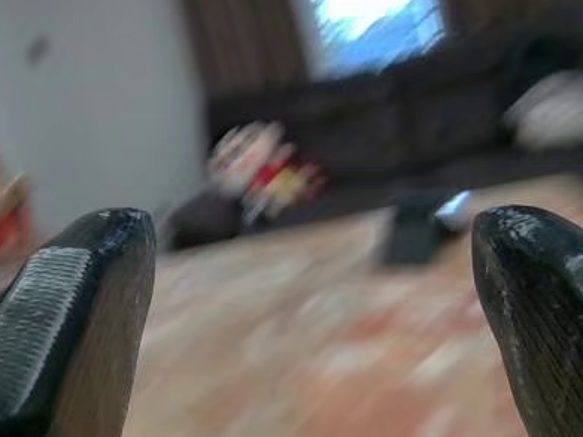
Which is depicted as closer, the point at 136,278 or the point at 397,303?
the point at 136,278

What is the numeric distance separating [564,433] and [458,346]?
0.410 meters

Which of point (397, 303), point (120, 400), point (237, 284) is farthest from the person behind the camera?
point (237, 284)

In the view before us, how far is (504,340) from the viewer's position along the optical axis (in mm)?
93

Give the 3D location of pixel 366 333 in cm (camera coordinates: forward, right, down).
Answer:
(53.0, 6.3, 9.7)

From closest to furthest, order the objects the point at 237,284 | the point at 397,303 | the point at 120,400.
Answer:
1. the point at 120,400
2. the point at 397,303
3. the point at 237,284

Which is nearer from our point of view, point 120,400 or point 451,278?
point 120,400

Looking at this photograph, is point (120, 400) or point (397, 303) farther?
point (397, 303)

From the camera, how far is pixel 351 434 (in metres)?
0.403

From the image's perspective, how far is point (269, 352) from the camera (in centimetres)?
54.1

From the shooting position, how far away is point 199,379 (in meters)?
0.532

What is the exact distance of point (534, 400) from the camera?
0.083 meters

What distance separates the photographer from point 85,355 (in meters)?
0.065

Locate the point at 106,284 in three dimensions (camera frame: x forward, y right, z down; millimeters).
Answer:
(72, -22, 8)

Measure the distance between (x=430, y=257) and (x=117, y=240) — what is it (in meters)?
0.580

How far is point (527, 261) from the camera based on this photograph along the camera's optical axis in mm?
81

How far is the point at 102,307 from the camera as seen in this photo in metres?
0.069

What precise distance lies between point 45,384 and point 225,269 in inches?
30.95

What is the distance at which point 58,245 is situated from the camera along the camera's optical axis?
75mm

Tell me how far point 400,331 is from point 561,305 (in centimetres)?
45.2

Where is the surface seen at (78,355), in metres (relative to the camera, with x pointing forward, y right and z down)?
(0.062, -0.022, 0.014)

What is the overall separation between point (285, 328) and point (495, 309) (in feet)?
1.620
